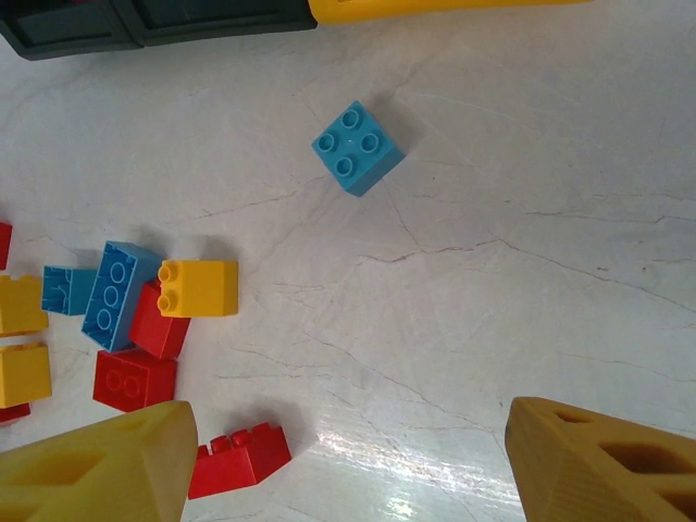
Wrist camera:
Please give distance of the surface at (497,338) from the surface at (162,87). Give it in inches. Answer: 10.3 inches
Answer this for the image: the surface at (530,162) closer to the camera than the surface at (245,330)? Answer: Yes
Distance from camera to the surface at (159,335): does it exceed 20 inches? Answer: No
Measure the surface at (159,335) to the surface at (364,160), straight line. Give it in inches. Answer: Around 6.4 inches.
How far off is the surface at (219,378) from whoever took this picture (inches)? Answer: I'd say 10.1 inches.
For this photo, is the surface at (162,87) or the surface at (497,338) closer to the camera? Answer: Looks like the surface at (497,338).
